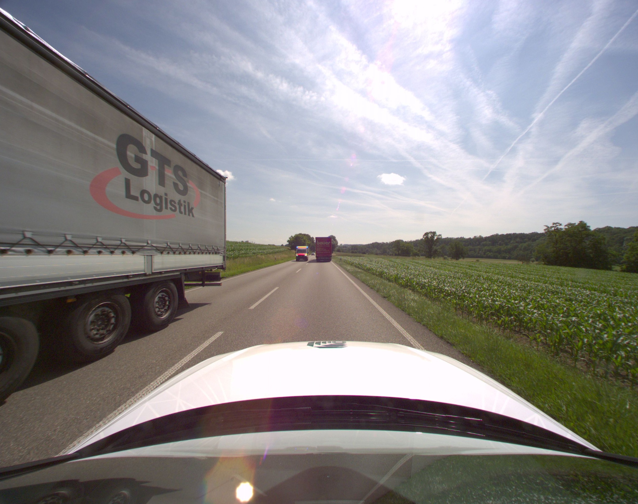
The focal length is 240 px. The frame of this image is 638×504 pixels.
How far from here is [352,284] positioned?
11.3m

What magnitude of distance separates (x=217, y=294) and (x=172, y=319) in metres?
3.46

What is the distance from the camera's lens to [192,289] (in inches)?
242

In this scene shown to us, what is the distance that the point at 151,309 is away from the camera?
462 cm

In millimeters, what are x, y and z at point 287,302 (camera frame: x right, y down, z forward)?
(-1136, 1582, 7440)

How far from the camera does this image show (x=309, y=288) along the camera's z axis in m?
10.3

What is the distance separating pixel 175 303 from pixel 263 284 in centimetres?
632

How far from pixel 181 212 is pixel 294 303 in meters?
3.78

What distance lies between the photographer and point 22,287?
100 inches

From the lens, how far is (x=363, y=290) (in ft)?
30.6

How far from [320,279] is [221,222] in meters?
7.16

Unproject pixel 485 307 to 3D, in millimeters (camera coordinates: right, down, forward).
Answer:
(5682, 1955, 8393)

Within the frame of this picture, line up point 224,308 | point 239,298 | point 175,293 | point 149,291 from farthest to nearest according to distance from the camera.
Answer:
point 239,298, point 224,308, point 175,293, point 149,291

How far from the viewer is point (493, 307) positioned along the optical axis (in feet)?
26.2

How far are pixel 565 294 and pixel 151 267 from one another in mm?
19441

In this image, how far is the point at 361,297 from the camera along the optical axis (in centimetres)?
784

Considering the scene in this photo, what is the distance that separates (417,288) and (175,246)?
11.0 meters

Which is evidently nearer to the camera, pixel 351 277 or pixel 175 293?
pixel 175 293

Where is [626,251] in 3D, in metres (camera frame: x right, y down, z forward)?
(86.04, 0.20, 67.86)

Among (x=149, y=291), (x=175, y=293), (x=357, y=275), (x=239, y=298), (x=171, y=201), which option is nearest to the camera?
(x=149, y=291)

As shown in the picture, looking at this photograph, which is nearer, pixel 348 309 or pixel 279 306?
pixel 348 309

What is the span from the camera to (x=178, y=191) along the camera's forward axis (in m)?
5.38

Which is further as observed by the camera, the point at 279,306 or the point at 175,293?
the point at 279,306
